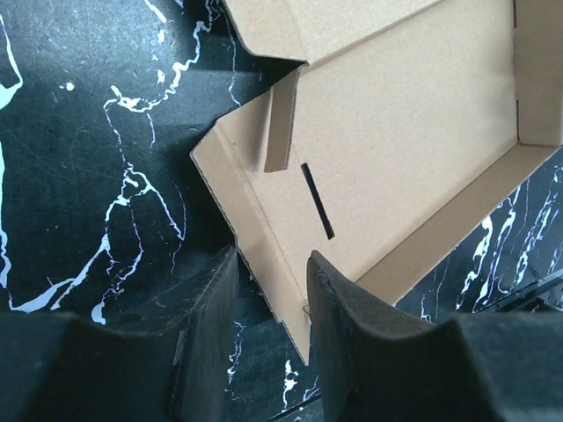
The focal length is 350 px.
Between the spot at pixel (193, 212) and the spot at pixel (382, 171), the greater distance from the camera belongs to the spot at pixel (382, 171).
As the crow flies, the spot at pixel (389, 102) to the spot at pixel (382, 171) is 4.1 cm.
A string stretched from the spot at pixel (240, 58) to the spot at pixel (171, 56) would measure 3.0 cm.
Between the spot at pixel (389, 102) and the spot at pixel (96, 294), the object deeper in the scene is the spot at pixel (389, 102).
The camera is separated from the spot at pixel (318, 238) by 19.8 cm.
